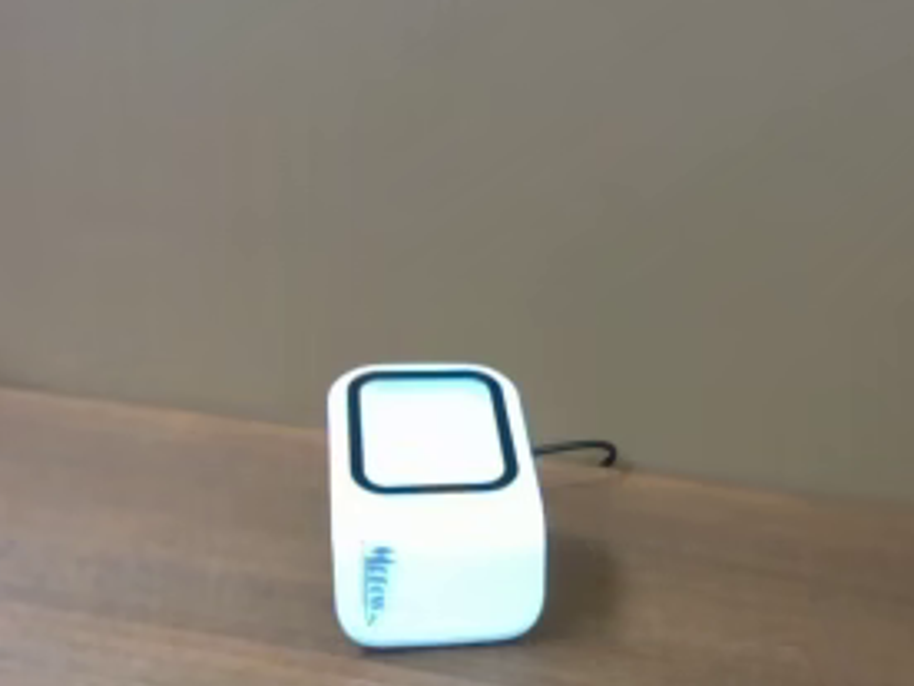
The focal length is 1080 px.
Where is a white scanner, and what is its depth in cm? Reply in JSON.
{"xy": [438, 505], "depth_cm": 44.8}
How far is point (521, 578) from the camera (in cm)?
45.6
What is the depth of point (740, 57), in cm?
54.1
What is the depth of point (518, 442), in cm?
48.4
